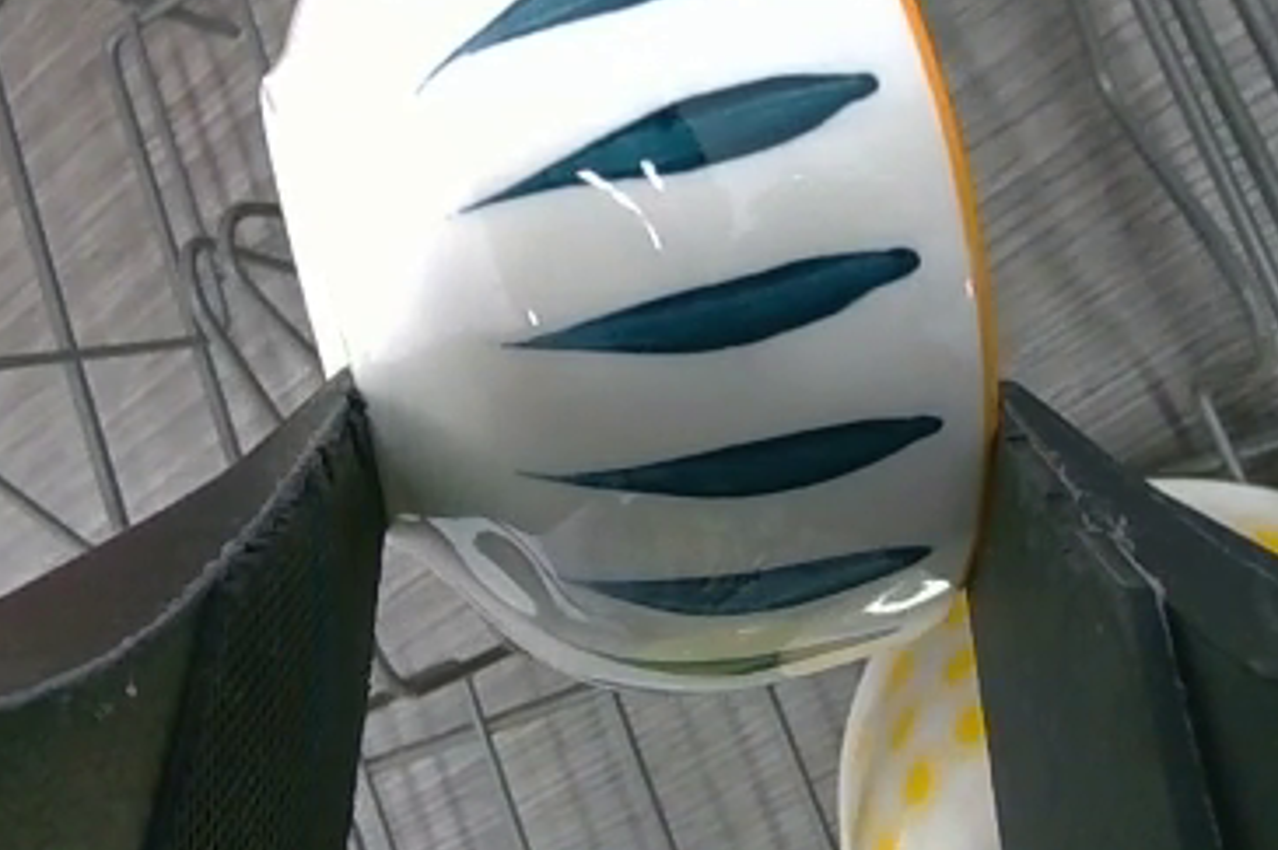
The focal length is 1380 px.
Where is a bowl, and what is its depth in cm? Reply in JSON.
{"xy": [610, 134], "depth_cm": 11.7}
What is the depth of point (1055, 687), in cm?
11.2
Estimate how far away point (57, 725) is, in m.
0.068
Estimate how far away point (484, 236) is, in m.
0.120
